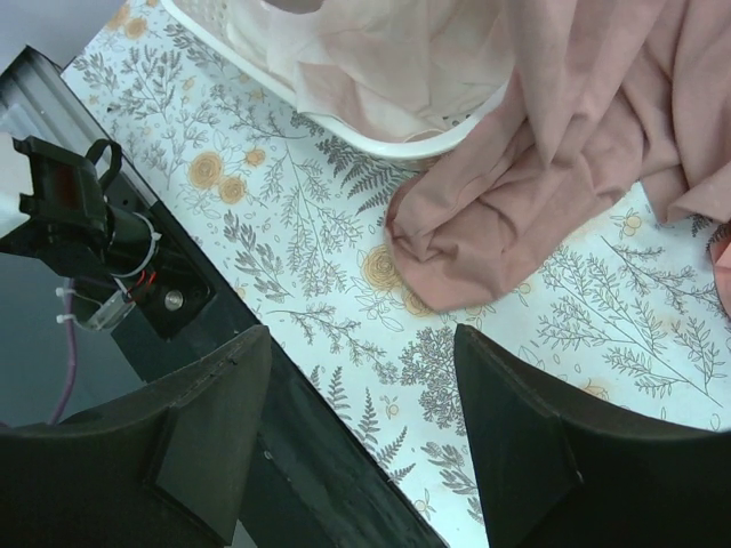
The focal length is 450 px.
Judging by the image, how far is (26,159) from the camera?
315mm

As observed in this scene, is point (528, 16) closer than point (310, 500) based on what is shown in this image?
Yes

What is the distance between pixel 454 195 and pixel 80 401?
1.352 ft

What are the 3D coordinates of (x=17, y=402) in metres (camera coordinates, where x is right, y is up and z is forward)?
(-0.364, -0.129, 0.464)

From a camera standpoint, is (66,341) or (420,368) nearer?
(420,368)

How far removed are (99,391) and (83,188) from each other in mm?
207

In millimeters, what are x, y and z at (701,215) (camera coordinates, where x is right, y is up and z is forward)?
(244, 46, 322)

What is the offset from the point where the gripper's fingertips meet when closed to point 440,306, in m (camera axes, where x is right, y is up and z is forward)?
(0.059, -0.002, 0.202)

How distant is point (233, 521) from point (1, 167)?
31.1 centimetres

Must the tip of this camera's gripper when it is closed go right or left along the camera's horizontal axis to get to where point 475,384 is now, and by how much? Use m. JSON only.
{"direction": "right", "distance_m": 0.031}

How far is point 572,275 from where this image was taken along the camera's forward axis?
0.34 meters

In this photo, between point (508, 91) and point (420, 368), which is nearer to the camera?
point (508, 91)

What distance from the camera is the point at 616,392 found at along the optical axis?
0.32 metres

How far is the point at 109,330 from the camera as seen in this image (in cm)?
44.9

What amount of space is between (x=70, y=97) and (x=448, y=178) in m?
0.49

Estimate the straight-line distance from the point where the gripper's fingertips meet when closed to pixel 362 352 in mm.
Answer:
227

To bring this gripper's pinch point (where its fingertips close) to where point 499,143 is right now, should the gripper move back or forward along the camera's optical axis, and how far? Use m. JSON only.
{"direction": "forward", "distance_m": 0.144}

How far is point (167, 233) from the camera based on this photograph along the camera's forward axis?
1.459ft

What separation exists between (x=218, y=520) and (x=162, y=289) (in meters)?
0.37

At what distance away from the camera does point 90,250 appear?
0.35 m

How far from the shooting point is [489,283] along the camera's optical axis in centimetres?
33.2

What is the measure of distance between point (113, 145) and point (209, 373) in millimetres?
447

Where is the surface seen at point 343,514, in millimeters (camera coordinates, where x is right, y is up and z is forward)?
(-18, -186, 353)

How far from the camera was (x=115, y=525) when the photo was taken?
0.06m

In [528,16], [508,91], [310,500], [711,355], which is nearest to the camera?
[528,16]

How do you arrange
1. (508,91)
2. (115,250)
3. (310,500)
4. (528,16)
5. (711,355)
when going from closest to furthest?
(528,16)
(508,91)
(711,355)
(310,500)
(115,250)

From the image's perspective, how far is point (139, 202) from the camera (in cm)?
46.0
